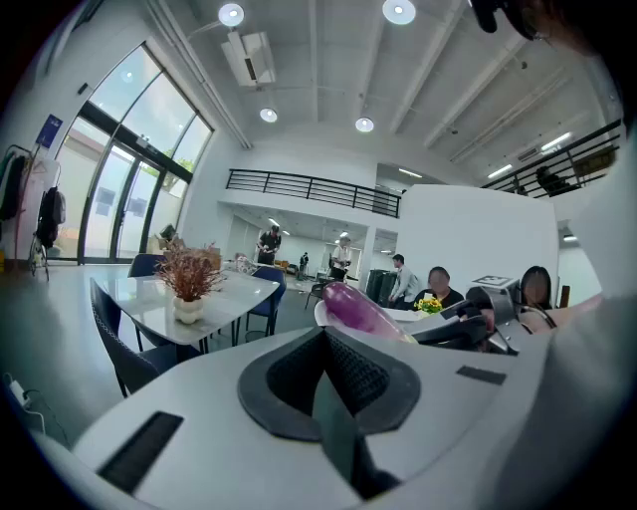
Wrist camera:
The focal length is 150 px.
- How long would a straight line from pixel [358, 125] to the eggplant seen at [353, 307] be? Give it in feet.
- 17.0 feet.
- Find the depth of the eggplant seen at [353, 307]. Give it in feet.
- 0.6 feet.
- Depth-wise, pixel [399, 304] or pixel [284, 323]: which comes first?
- Pixel [284, 323].
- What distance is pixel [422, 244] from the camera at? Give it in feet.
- 10.5 feet.
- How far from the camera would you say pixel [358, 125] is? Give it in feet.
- 11.6 feet.
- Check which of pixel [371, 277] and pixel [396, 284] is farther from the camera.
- Pixel [371, 277].
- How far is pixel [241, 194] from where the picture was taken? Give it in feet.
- 14.8 feet.
